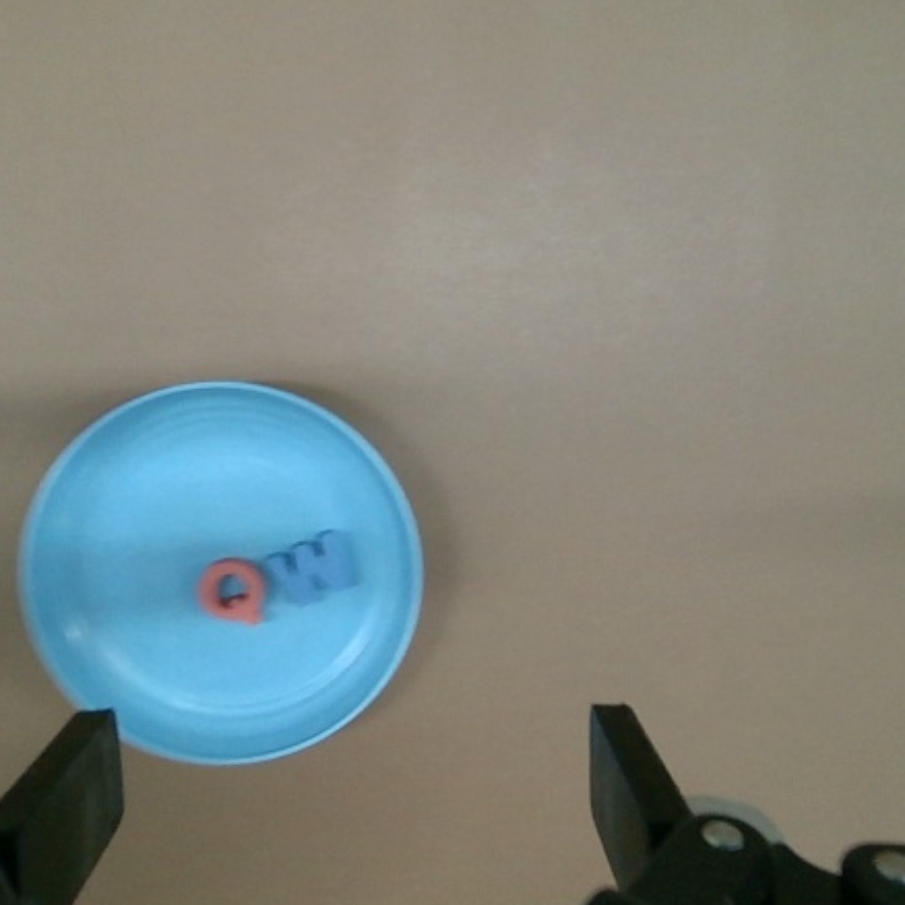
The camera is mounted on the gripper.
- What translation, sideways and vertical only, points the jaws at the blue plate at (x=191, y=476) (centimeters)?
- 9.9 cm to the left, 0.6 cm up
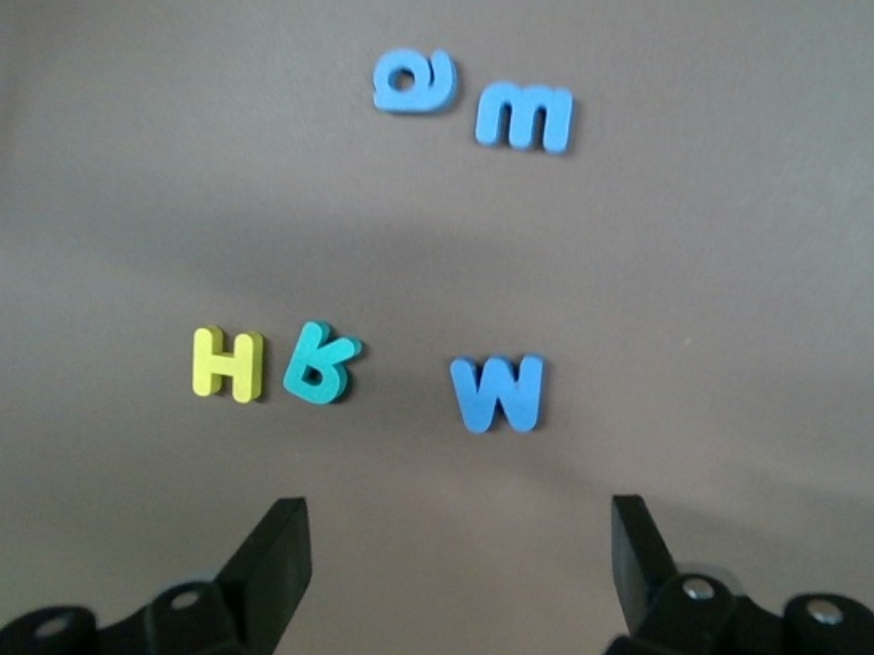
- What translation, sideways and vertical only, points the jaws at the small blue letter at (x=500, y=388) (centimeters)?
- 1.1 cm to the right, 0.8 cm up
